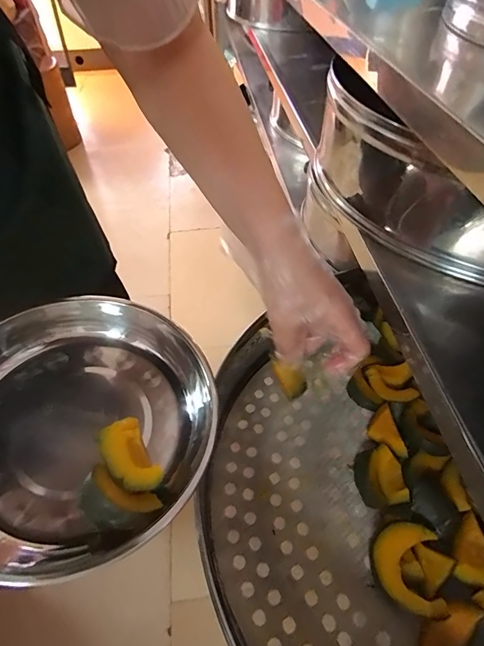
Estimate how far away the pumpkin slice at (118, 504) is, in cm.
28.5
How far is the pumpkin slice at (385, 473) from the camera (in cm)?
40.9
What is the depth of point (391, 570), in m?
0.33
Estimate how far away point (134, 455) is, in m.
0.29
